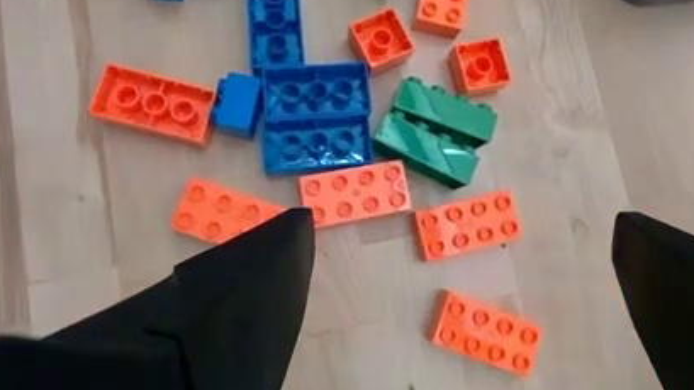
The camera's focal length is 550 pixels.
Question: Which way should a virtual pan shift the view, left or right, so that the orange block @ [146, 102] drifts toward the centre?
Answer: left

Question: If the camera had to dodge the orange block @ [146, 102], which way should it dodge, right or left?
Answer: right

